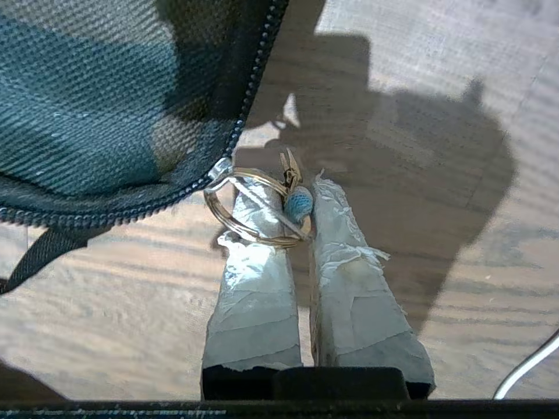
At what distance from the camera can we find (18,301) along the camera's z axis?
0.310 metres

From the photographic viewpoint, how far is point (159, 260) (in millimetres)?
303

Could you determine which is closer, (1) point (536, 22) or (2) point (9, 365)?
(1) point (536, 22)

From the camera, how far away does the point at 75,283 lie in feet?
1.006

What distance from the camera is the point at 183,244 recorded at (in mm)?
298

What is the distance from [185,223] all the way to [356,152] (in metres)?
0.140

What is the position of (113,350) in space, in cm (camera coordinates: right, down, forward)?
(-15.6, 13.2, 34.2)

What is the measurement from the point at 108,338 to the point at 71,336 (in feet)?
0.106

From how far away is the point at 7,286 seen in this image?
302 mm

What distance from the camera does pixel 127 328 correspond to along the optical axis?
332 millimetres

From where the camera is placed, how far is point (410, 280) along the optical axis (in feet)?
1.103

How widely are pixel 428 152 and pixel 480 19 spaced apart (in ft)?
0.300

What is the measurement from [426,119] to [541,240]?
0.162 meters

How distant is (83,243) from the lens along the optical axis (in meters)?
0.288

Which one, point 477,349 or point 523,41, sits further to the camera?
point 477,349

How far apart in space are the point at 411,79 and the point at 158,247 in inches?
8.87

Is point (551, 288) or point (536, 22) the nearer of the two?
point (536, 22)

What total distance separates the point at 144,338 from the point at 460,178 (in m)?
0.304

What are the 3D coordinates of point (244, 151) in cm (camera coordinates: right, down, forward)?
(-2.5, -4.2, 26.9)

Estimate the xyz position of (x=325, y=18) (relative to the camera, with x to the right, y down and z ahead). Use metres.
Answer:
(0.029, -0.122, 0.240)

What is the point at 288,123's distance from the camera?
0.869ft
